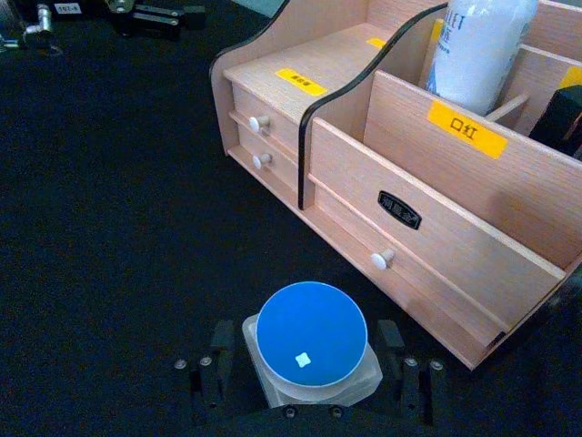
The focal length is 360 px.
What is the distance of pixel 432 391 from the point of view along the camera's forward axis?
123 millimetres

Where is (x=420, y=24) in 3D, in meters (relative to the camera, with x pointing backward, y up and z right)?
(-0.248, 0.136, 0.093)

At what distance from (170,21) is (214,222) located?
0.173 meters

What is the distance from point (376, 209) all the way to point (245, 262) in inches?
4.18

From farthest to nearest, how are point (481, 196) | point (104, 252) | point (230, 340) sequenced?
point (104, 252)
point (481, 196)
point (230, 340)

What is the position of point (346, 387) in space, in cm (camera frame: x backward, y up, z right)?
(-17.2, -8.1, 2.8)

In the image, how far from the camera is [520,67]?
22.9 centimetres

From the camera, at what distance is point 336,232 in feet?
0.915

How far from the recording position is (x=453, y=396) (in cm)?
20.7

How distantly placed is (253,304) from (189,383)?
12.0 cm

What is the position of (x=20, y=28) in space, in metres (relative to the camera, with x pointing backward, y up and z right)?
(-0.295, 0.158, -0.222)

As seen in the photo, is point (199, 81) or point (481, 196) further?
point (199, 81)

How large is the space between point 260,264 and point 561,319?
0.207 m

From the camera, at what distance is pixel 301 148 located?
0.248 m

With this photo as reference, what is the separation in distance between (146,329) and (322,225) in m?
0.147

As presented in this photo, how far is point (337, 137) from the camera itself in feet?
0.728

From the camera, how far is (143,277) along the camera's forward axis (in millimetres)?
263

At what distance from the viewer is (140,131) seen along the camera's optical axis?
1.269 ft

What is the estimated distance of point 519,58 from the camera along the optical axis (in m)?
0.227

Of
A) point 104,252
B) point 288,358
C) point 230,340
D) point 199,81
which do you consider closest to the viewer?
point 230,340

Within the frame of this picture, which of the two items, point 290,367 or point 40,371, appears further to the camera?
point 40,371

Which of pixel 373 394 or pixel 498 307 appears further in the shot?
pixel 373 394

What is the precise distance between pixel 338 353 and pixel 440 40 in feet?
0.618
